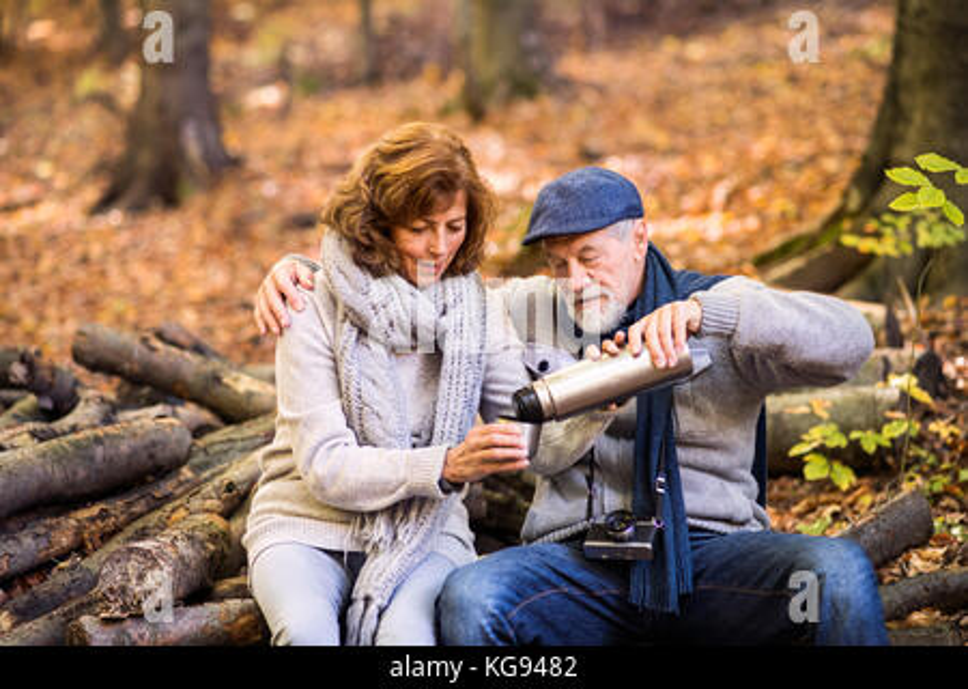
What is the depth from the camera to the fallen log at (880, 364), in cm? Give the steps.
Edge pixels: (848, 381), (923, 352)
True size across the view: about 38.2 cm
Size in pixels = sqrt((923 - 848)^2 + (381 - 352)^2) = 80 px
Focal length: about 990 px
Depth = focal length * true size / size in pixels = 990 * 38.2 / 80 = 472.7 cm
